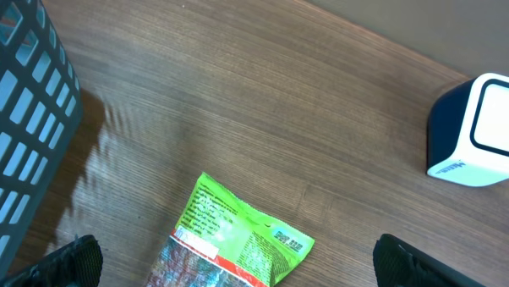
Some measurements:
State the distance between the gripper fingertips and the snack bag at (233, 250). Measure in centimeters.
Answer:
The gap is 18.5 cm.
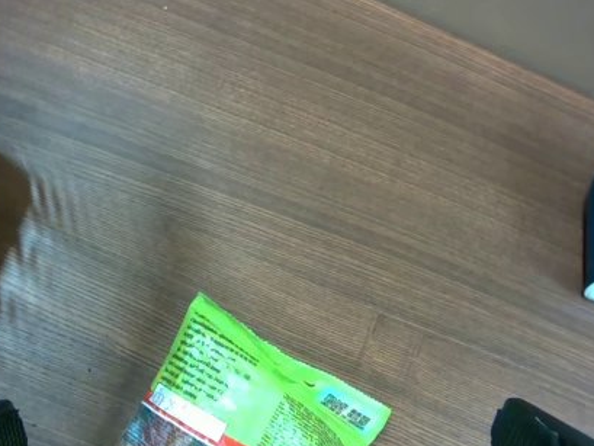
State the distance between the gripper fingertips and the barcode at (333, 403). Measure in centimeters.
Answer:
The gap is 20.6 cm.
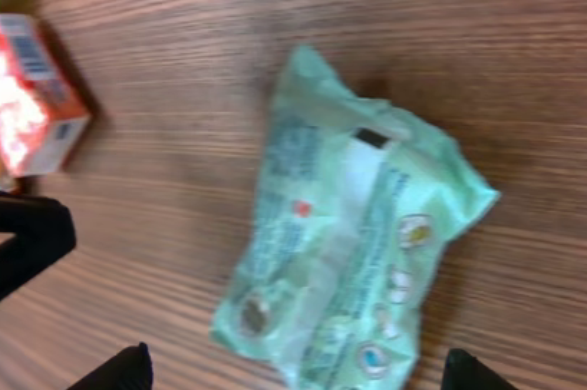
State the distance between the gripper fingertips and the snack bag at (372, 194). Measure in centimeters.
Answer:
The gap is 5.8 cm.
